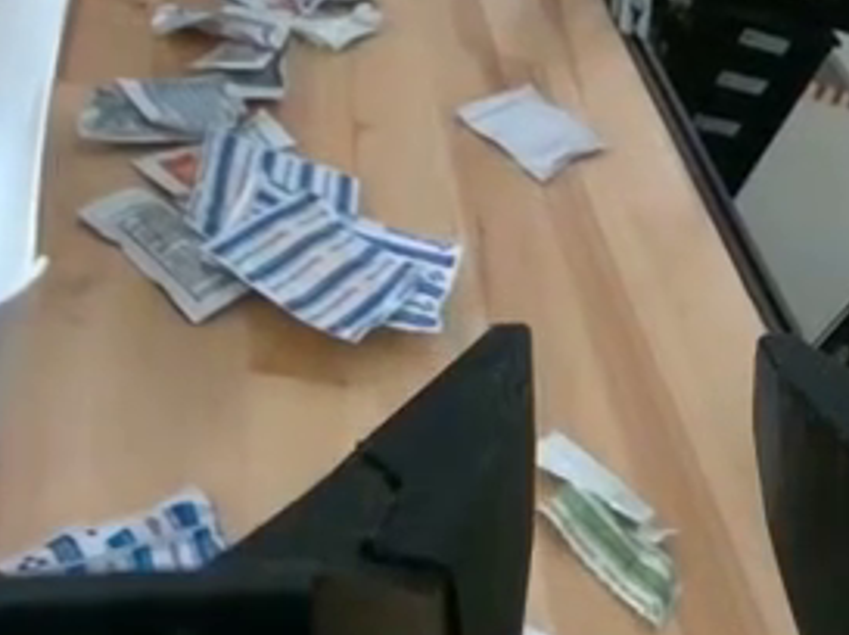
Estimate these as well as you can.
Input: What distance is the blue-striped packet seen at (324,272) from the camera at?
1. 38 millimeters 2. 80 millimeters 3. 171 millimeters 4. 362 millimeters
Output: 4
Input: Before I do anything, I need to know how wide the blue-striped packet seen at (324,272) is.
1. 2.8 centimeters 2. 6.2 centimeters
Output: 2
